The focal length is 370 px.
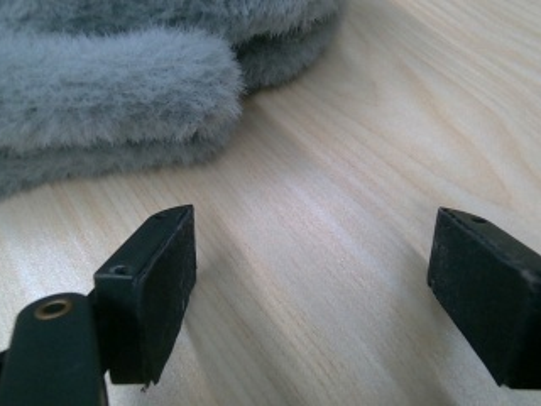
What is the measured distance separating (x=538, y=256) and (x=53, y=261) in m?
0.122

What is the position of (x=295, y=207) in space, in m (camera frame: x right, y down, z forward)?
(0.008, 0.001, 0.118)

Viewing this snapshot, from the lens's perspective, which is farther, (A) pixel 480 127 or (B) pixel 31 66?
(A) pixel 480 127

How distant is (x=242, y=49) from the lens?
131 millimetres

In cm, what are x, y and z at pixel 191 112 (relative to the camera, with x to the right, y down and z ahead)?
(-2.3, -2.6, 10.7)

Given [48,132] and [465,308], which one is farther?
[48,132]

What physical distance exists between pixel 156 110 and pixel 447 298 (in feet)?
0.297

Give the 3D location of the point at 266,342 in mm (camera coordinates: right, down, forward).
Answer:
(-1, 38, 99)

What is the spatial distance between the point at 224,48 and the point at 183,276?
7.0 centimetres

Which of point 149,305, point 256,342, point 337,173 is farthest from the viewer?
point 337,173

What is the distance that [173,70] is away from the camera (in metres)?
0.104

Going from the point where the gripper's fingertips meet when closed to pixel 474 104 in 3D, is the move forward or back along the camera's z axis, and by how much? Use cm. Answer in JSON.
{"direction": "forward", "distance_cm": 2.5}

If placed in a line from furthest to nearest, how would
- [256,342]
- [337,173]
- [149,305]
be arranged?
[337,173] > [256,342] > [149,305]

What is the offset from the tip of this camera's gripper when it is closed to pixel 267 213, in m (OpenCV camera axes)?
(-0.012, -0.003, 0.005)

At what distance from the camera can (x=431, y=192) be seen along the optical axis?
12.0 cm

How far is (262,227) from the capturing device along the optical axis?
115mm

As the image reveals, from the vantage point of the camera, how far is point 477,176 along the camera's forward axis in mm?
122

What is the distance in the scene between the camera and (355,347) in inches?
3.84

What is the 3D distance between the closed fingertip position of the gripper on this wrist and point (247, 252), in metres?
0.020

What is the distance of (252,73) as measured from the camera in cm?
13.6

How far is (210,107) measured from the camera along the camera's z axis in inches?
4.25

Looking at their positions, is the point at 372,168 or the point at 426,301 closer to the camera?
the point at 426,301

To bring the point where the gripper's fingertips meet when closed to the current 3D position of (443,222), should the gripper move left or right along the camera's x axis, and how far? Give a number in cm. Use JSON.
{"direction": "right", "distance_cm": 2.9}

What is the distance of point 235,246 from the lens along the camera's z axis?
0.112 m

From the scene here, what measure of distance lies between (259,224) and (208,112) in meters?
0.037

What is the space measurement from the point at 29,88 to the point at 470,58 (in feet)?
0.517

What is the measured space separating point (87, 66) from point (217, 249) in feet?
0.206
